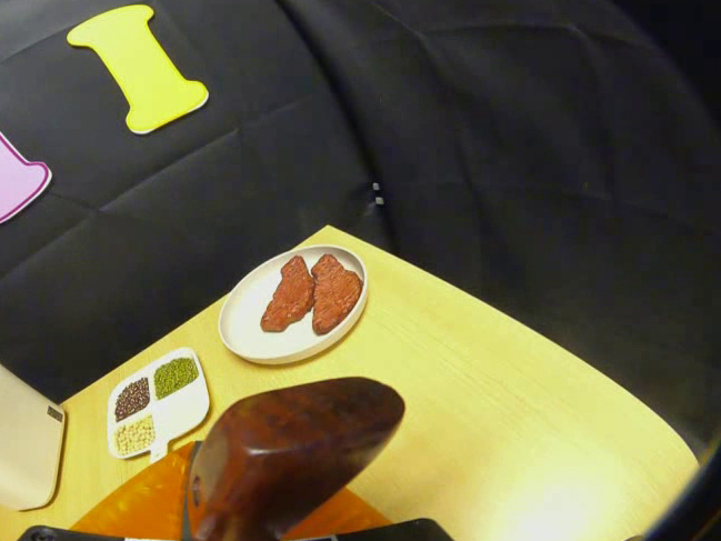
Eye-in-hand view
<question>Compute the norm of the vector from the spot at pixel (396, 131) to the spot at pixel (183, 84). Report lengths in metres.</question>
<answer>0.436</answer>
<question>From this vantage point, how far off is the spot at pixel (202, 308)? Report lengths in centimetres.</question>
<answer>63.3</answer>
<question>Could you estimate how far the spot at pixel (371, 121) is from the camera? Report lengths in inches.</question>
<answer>28.7</answer>
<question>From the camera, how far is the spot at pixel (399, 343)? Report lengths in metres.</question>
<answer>0.337</answer>
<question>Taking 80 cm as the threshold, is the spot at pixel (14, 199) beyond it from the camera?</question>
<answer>no</answer>
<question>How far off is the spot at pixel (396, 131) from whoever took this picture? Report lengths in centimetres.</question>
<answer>71.7</answer>
